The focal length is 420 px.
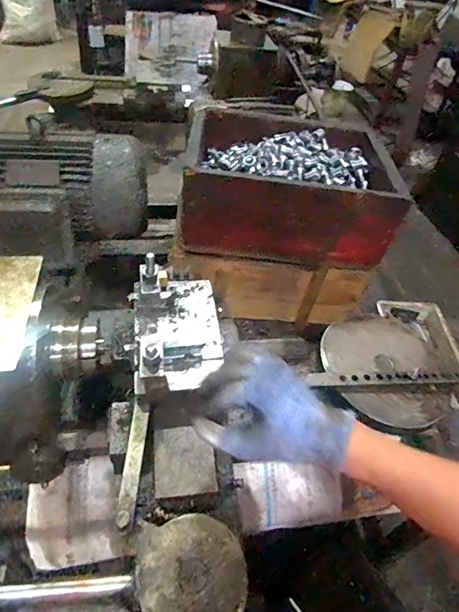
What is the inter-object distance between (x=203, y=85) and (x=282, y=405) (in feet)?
3.973

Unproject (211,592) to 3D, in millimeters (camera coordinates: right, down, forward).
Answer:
(-17, 260, 412)

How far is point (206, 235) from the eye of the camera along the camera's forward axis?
70.1 cm

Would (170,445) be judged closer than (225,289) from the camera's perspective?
Yes

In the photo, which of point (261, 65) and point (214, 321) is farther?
point (261, 65)

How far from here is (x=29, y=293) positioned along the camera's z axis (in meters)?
0.450

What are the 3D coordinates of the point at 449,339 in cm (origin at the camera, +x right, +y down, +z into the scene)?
(42.3, 6.1, 83.1)

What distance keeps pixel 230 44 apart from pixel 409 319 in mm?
947

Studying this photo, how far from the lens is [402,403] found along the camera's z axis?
606 mm

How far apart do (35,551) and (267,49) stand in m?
1.298

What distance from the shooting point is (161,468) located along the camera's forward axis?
0.489 metres

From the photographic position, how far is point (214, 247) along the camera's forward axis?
71.8 centimetres

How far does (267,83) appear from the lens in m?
1.224

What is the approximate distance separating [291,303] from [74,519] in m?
0.494

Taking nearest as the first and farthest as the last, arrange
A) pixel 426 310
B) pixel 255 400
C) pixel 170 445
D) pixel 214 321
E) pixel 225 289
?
pixel 255 400
pixel 170 445
pixel 214 321
pixel 225 289
pixel 426 310

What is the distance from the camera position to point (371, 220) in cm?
64.0

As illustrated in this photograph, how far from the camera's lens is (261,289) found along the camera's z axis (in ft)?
2.583

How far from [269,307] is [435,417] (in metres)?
0.333

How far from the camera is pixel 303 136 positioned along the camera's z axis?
76.7 cm

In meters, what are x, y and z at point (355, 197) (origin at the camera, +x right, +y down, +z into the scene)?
(0.187, -0.163, 0.613)

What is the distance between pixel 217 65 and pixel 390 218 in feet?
2.884

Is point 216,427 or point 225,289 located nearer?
point 216,427

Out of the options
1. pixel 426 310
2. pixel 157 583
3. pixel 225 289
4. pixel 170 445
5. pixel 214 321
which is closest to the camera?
pixel 157 583
